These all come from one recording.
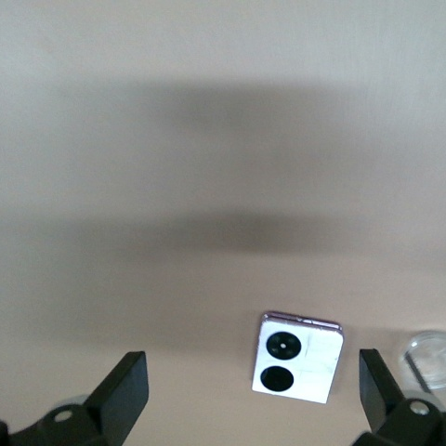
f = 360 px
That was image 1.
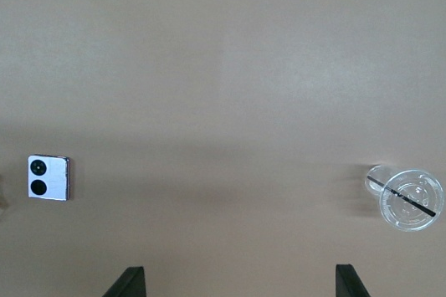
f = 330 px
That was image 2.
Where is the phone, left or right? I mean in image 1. right
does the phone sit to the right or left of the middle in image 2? left
